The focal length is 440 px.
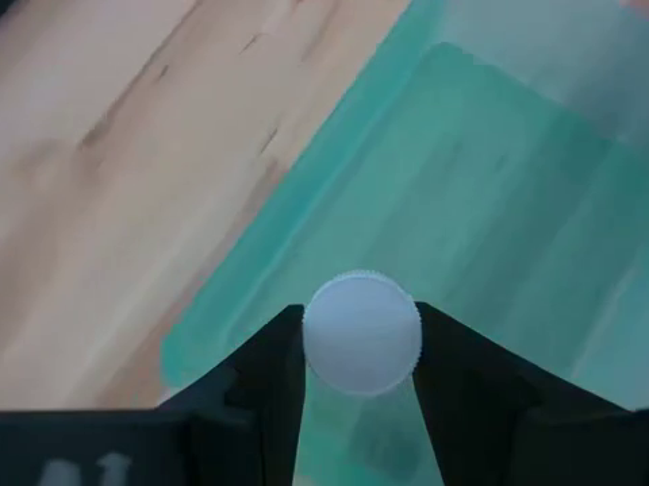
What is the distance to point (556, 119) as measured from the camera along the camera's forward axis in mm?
266

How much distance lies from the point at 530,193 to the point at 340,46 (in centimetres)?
14.5

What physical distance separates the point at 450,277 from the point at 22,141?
26.5cm

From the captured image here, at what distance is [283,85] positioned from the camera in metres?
0.267

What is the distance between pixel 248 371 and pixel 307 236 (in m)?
0.183

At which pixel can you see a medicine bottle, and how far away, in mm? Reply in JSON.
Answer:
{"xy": [361, 332], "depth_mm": 91}

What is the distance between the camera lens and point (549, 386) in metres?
0.063

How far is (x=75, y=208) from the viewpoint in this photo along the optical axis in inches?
9.88

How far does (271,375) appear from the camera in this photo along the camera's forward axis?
0.068 m

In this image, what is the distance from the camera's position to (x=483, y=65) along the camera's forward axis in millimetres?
271

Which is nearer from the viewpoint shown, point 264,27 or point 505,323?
point 505,323

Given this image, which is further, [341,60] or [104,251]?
[341,60]

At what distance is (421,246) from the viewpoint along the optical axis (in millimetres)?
251

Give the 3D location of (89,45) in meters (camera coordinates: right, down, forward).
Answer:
(-0.146, -0.123, 0.268)

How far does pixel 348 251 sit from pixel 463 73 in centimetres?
13.2

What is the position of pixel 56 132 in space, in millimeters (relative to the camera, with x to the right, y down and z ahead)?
(-161, -66, 258)

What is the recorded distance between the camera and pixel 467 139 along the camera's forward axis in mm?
263
